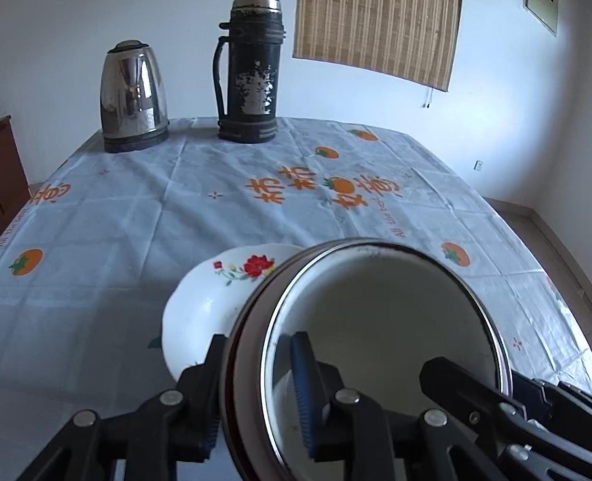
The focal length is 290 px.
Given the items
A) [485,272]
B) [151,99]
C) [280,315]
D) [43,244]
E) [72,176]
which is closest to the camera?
[280,315]

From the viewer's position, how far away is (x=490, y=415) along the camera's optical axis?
0.073 meters

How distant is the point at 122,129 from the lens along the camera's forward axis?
0.512 m

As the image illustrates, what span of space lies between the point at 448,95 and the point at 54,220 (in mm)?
2443

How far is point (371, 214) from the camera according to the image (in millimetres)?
438

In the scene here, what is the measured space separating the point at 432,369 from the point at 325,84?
1969mm

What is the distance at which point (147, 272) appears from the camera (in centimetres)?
28.4

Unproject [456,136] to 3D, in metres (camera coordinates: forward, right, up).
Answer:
(2.067, 1.347, 0.883)

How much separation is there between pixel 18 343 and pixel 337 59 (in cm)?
204.3

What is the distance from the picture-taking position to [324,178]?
0.506 metres

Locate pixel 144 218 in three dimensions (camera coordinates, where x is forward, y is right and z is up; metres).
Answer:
(0.357, -0.203, 0.034)

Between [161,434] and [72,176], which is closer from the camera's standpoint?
[161,434]

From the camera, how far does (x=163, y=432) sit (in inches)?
2.17

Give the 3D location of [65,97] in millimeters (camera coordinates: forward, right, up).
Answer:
(1370, -1529, 1059)

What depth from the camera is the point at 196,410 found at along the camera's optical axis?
0.066 meters

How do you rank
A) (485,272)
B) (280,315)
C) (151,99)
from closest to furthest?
(280,315) < (485,272) < (151,99)

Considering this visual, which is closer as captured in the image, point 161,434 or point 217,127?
point 161,434

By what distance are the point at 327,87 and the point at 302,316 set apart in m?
1.968

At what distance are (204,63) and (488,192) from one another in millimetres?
2717

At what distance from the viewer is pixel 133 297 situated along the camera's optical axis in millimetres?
256

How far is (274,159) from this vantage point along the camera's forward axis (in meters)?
0.542

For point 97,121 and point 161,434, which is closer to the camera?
point 161,434

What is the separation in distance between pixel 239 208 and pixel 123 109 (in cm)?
37.5
